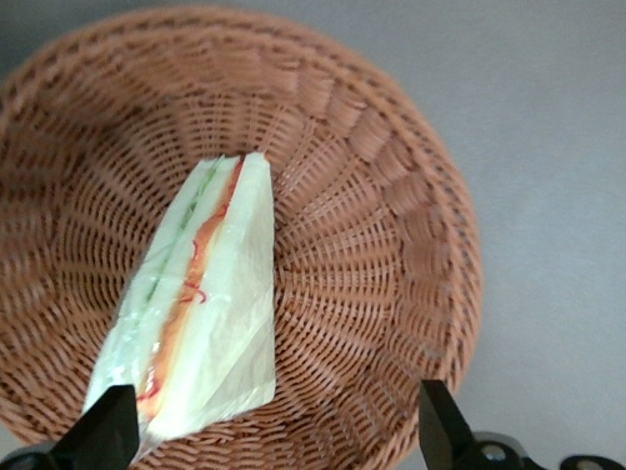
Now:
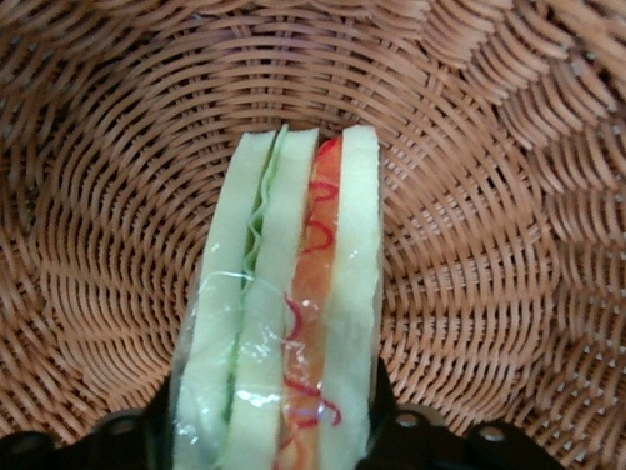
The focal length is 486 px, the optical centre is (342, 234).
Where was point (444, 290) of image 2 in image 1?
[328, 252]
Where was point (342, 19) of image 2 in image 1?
[253, 95]
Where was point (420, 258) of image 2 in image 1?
[311, 232]
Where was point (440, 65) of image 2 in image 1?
[311, 117]
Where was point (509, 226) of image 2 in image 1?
[364, 210]
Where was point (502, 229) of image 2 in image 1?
[360, 211]
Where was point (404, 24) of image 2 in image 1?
[287, 95]
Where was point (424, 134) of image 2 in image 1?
[306, 157]
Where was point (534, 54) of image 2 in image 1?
[351, 107]
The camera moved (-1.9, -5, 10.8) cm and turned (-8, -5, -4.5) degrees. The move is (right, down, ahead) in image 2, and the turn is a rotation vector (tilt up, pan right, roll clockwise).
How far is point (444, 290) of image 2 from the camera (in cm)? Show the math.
Same point in image 1: (328, 252)
Lens distortion: small
With the camera's turn undone = (328, 252) rotated by (8, 5, 4.5) degrees = (372, 184)
Parallax in y = 184 − 290 = -106 px
Pixels from centre = 184 − 234 = -50 px
Depth = (focal length × move down − pixels from centre × move ahead) / parallax = (486 × (-5) − (-50) × 10.8) / (-106) = (-2430 − (-540)) / (-106) = -1890 / (-106) = 17.8 cm
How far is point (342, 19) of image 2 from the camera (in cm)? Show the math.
Same point in image 1: (253, 95)
Lens distortion: small
With the camera's turn undone = (253, 95) rotated by (8, 5, 4.5) degrees = (307, 15)
Parallax in x = 307 − 342 = -35 px
Pixels from centre = 307 − 342 = -35 px
Depth = (focal length × move right − pixels from centre × move ahead) / parallax = (486 × (-1.9) − (-35) × 10.8) / (-35) = (-923.4 − (-378)) / (-35) = -545.4 / (-35) = 15.6 cm
